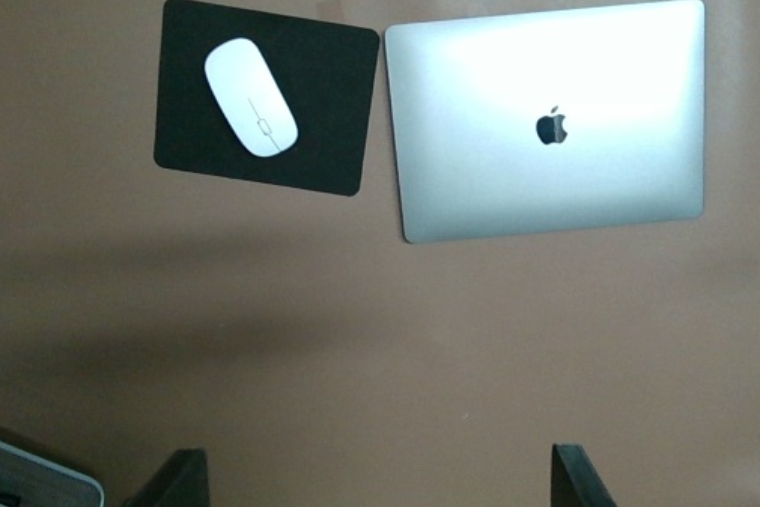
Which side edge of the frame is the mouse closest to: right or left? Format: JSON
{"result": "left"}
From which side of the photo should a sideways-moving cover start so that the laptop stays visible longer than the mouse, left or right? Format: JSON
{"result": "left"}
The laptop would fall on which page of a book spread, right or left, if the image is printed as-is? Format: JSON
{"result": "right"}
